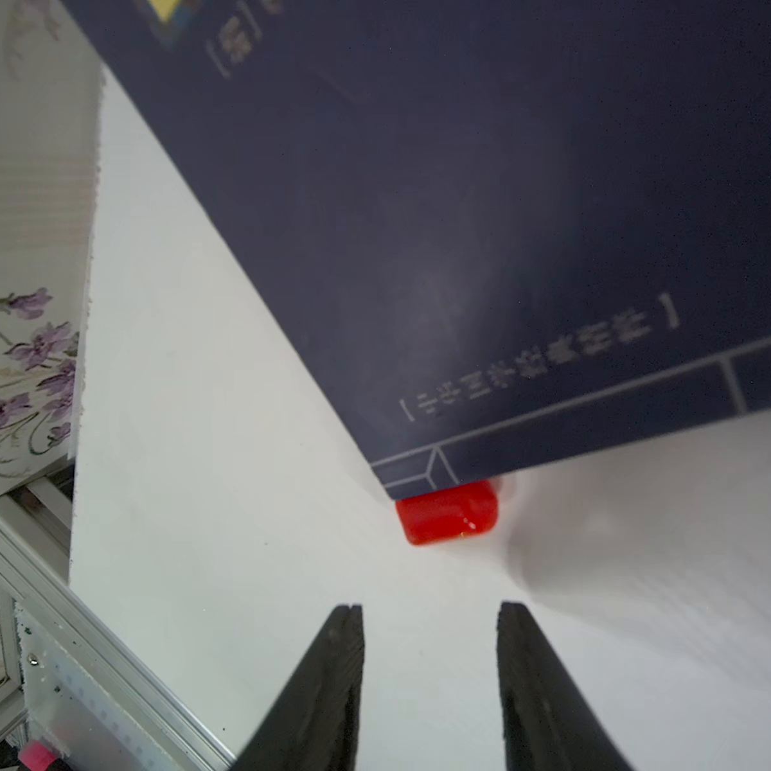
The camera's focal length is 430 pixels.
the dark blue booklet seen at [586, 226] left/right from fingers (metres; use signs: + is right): 0.02
